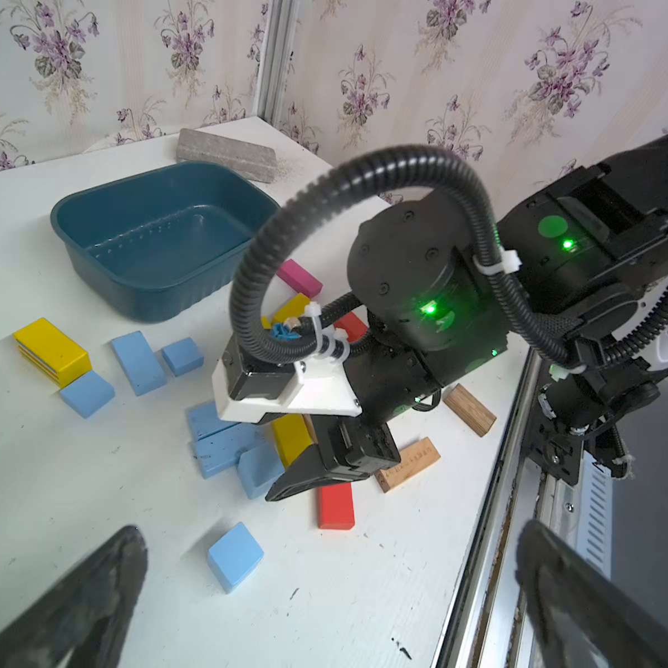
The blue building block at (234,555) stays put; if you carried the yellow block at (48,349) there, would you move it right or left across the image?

Right.

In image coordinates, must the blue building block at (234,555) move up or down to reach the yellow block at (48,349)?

Up.

